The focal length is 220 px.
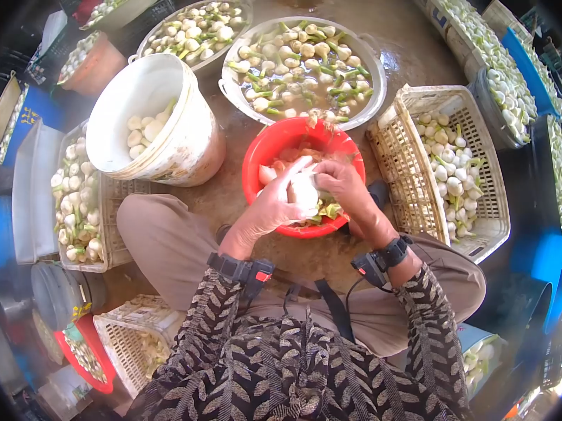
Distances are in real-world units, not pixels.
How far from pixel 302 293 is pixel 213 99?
80.8 cm

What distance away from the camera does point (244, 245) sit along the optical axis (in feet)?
1.08

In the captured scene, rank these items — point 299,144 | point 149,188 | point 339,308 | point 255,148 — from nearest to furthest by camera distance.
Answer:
point 339,308 < point 255,148 < point 299,144 < point 149,188

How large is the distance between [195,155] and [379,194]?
1.896ft

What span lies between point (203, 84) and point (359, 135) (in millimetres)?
635

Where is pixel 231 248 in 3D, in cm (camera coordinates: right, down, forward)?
(-7.7, 5.9, 32.4)

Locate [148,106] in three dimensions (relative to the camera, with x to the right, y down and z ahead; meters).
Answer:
(-0.408, -0.325, 0.515)

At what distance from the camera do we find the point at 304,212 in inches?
12.41

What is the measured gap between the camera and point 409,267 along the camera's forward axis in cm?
29.5

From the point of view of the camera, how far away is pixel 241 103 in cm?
56.1

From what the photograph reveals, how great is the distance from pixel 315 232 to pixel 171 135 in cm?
37.6

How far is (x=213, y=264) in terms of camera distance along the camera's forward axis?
12.61 inches

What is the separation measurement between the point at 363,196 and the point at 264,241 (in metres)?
0.47

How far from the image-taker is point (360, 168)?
0.48 meters

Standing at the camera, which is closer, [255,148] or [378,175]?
[255,148]

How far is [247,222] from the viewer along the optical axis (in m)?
0.32

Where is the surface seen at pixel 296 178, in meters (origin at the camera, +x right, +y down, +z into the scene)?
(0.024, -0.051, 0.335)

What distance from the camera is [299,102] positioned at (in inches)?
24.06

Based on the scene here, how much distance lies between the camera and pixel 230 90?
1.885 ft

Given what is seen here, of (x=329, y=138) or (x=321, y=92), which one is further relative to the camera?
(x=321, y=92)

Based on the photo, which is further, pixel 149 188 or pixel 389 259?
pixel 149 188

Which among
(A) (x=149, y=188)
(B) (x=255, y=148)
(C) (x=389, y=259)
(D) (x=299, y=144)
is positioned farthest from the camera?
(A) (x=149, y=188)

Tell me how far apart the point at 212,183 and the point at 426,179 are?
0.69m
